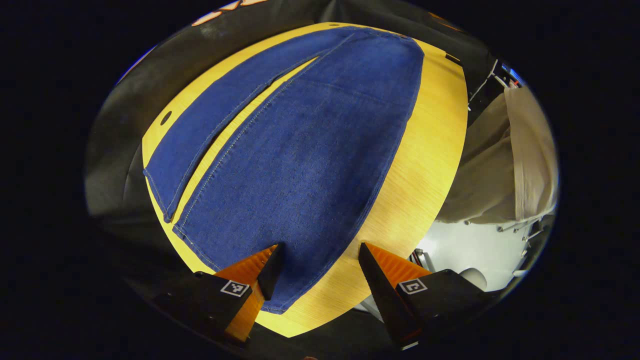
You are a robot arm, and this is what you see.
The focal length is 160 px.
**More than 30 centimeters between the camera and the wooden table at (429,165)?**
no

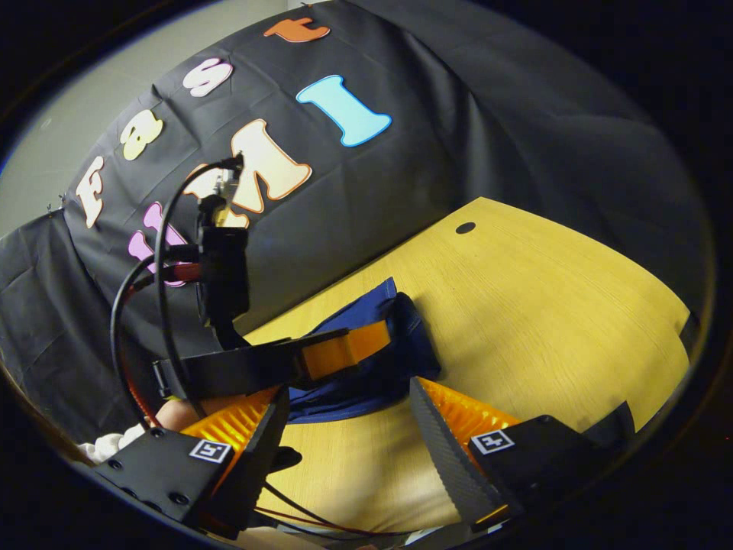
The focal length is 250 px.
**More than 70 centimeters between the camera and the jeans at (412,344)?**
no

